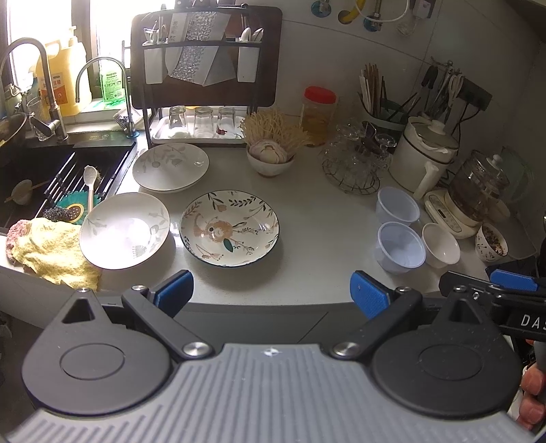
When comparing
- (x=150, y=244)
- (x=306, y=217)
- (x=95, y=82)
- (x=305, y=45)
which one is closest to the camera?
(x=150, y=244)

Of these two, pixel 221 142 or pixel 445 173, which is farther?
pixel 445 173

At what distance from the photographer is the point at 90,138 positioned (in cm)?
65.3

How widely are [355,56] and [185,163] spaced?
57.7cm

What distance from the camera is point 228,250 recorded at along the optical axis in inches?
17.67

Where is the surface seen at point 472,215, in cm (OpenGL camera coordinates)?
(54.9, -0.5, -54.5)

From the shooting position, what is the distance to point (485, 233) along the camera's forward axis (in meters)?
0.556

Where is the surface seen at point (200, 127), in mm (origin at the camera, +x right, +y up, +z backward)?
(-212, 252, -695)

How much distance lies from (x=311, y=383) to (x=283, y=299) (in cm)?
37.4

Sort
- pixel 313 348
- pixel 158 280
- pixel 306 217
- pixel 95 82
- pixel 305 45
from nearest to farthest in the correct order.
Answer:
pixel 313 348, pixel 158 280, pixel 306 217, pixel 305 45, pixel 95 82

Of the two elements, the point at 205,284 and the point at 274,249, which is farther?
the point at 274,249

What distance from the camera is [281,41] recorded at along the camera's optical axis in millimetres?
597

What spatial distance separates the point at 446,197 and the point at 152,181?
0.786m

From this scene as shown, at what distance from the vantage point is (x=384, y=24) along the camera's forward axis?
0.544m

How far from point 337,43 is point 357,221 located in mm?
512

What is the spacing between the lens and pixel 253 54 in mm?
499

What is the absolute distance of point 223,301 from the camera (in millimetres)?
387

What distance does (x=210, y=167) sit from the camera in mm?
612

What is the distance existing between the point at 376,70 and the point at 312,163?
343mm

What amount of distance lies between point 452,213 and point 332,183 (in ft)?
1.188

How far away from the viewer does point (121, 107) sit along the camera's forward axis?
709 millimetres

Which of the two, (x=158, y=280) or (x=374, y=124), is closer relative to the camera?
(x=158, y=280)

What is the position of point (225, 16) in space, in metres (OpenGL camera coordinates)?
(-0.101, 0.424, -0.420)
